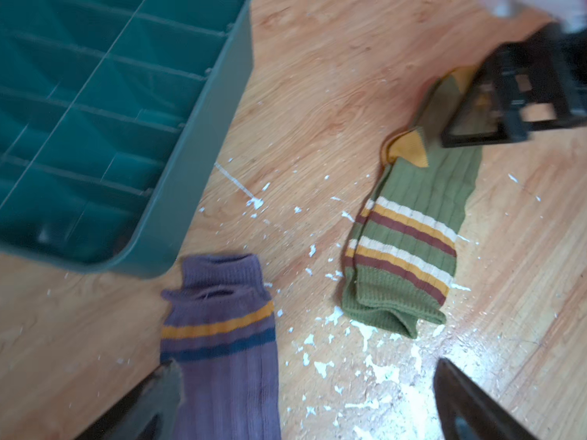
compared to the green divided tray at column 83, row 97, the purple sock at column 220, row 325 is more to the right in this shot.
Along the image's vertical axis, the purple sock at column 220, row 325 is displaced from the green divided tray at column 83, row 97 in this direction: down.
